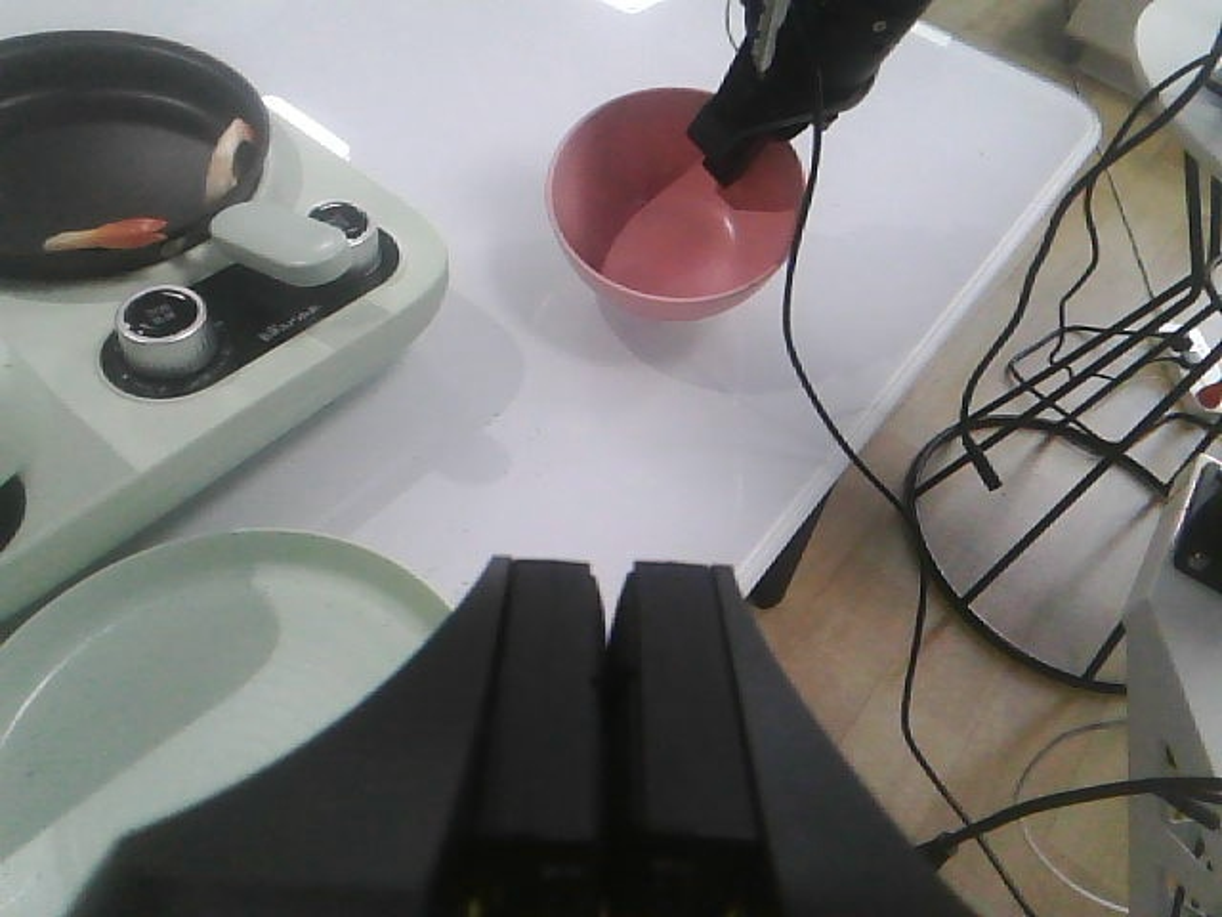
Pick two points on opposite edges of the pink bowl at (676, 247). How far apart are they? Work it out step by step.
Physical size: about 12.8 cm
Edge pixels: (565, 137), (774, 271)
Size in pixels = sqrt((774 - 565)^2 + (271 - 137)^2) = 248 px
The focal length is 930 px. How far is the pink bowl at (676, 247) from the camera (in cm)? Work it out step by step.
Depth = focal length * physical size / size in pixels = 930 * 12.8 / 248 = 48.0 cm
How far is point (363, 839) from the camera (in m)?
0.065
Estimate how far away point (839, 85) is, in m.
0.428
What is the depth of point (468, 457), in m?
0.441
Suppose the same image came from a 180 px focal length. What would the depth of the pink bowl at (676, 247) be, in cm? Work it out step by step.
Depth = focal length * physical size / size in pixels = 180 * 12.8 / 248 = 9.3 cm
